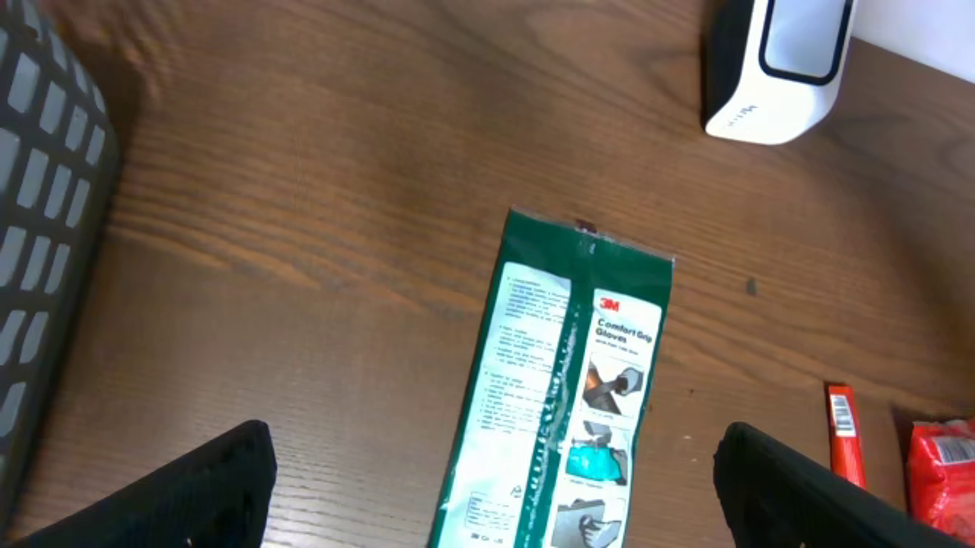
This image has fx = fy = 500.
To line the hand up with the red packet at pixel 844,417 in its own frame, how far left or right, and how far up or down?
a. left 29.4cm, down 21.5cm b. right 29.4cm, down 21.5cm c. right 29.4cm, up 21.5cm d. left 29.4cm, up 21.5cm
b
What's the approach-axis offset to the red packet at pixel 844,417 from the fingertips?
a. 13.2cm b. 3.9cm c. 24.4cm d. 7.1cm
c
